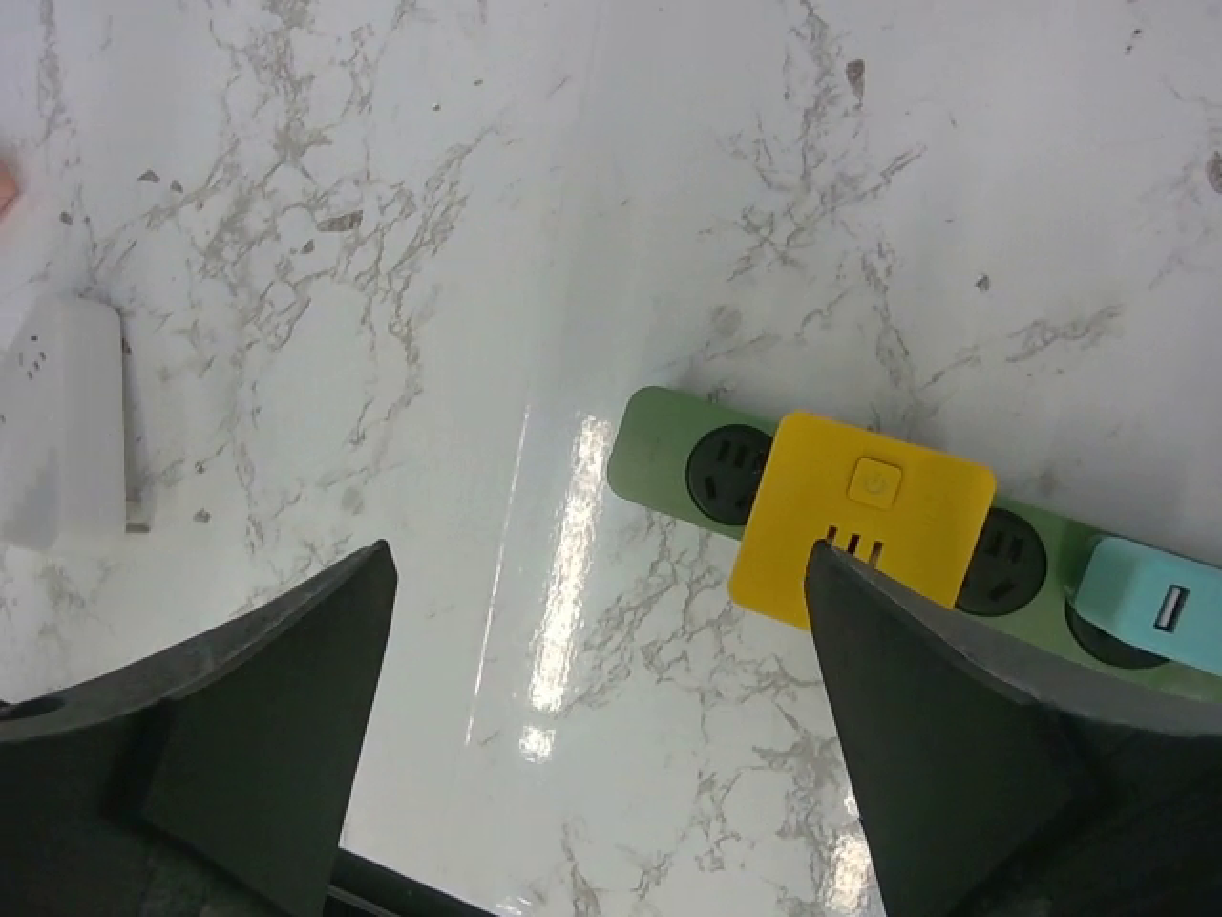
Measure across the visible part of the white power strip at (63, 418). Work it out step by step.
Physical span ≈ 12.7 cm
Edge pixels: (63, 297), (63, 549)
Span in pixels = 549 - 297 = 252 px
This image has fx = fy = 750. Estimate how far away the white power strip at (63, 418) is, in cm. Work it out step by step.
Distance = focal length · physical span / span in pixels = 750 · 12.7 / 252 = 37.8 cm
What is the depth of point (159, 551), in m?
0.395
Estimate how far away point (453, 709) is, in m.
0.344
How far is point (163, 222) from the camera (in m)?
0.392
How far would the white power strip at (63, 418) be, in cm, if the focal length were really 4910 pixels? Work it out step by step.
Distance = focal length · physical span / span in pixels = 4910 · 12.7 / 252 = 247.4 cm
